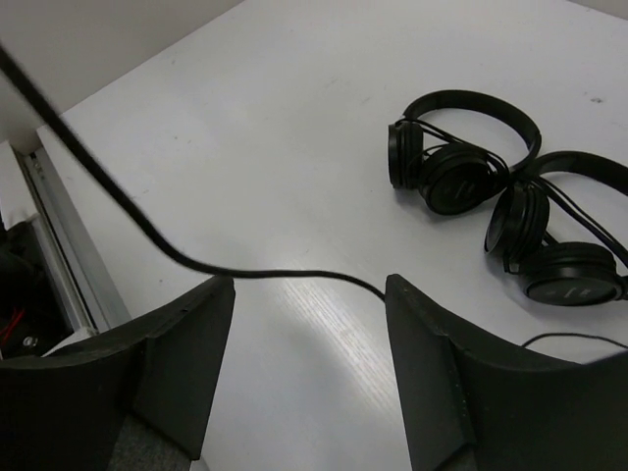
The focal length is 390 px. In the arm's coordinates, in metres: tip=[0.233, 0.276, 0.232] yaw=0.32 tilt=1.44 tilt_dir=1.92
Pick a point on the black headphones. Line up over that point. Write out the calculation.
Black headphones: at (561, 274)
Where the gripper would land: (366, 388)
Error right in the picture: about 0.155 m
Error up in the picture: about 0.064 m
Picture right, in the arm's axes = (cos(yaw), sin(yaw)) = (cos(0.32), sin(0.32)) = (0.949, 0.315)
Picture up, in the arm's axes = (-sin(yaw), cos(yaw)) = (-0.315, 0.949)
Move = error right * picture right + error up * picture up = 0.155 * (0.949, 0.315) + 0.064 * (-0.315, 0.949) = (0.127, 0.110) m
New position = tip + move = (0.233, 0.276) + (0.127, 0.110) = (0.360, 0.386) m
Distance to move = sqrt(0.127^2 + 0.110^2) = 0.168 m
Lined up before the move (within 0.02 m)? 0.168 >= 0.02, so no
